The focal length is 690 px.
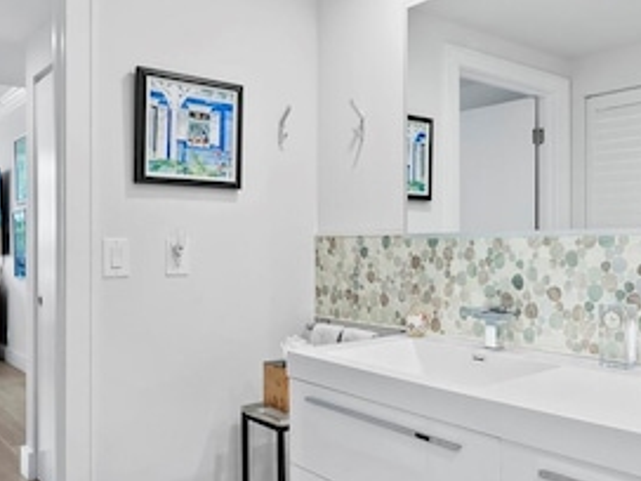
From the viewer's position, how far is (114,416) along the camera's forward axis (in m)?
2.34

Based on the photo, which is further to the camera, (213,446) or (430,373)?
(213,446)

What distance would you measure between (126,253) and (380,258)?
0.85 meters

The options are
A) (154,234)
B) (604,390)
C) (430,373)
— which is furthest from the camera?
(154,234)

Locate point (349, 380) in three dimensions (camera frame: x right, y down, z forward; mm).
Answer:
(81, 345, 1690)

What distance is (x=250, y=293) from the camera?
8.59ft

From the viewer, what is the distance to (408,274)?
234 centimetres

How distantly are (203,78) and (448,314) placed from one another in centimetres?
118

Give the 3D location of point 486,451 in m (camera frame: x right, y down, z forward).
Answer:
(0.33, 0.42, 1.33)

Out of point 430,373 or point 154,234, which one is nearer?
point 430,373

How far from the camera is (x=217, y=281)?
2.54 meters

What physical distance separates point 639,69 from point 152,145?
1531 mm

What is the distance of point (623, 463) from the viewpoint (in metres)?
1.08

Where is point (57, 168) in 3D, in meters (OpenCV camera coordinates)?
(-0.79, -0.22, 2.26)

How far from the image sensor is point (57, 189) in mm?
2287

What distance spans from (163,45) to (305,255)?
925 millimetres

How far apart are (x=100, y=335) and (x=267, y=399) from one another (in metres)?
0.61

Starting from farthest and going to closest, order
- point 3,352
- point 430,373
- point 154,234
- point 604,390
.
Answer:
point 3,352 → point 154,234 → point 430,373 → point 604,390

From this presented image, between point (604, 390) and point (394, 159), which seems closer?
point (604, 390)

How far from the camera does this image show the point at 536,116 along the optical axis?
1.91m

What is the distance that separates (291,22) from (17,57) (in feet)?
8.20

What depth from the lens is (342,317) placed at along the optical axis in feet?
8.72

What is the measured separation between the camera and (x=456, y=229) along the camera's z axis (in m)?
2.18
